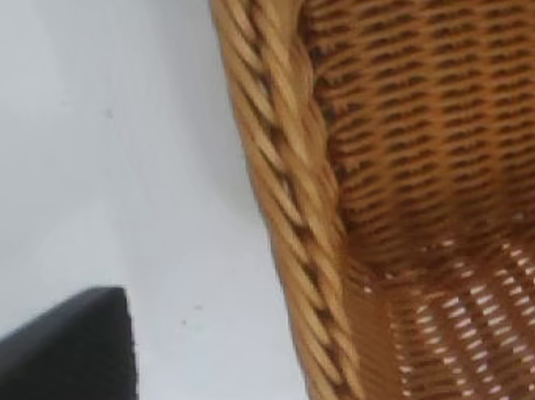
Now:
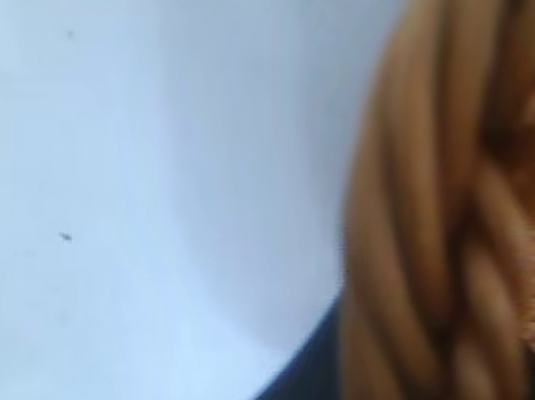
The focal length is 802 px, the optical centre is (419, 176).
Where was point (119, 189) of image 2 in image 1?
[122, 85]
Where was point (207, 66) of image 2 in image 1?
[174, 3]
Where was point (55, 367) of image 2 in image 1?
[83, 212]
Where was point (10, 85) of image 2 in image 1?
[54, 18]
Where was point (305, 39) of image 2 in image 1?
out of view
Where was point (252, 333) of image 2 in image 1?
[212, 184]
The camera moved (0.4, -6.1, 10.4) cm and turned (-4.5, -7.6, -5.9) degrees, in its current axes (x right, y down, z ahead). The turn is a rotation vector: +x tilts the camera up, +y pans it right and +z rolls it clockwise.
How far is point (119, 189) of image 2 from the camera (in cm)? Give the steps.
Same point in image 1: (122, 85)
Lens distortion: small
Corrected for the turn = (122, 85) rotated by (4.5, 7.6, 5.9) degrees = (248, 1)
Shift in y = 1 − 189 = -188 px
Pixels from centre = 1 − 176 = -175 px
Depth = (focal length × move down − pixels from centre × move ahead) / shift = (802 × (-6.1) − (-175) × 10.4) / (-188) = (-4892.2 − (-1820)) / (-188) = -3072.2 / (-188) = 16.3 cm
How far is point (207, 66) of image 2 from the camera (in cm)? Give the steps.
Same point in image 1: (174, 3)
Lens distortion: small
Corrected for the turn = (174, 3) rotated by (4.5, 7.6, 5.9) degrees = (304, -77)
Shift in y = -77 − 66 = -143 px
Pixels from centre = -77 − 176 = -253 px
Depth = (focal length × move down − pixels from centre × move ahead) / shift = (802 × (-6.1) − (-253) × 10.4) / (-143) = (-4892.2 − (-2631.2)) / (-143) = -2261 / (-143) = 15.8 cm
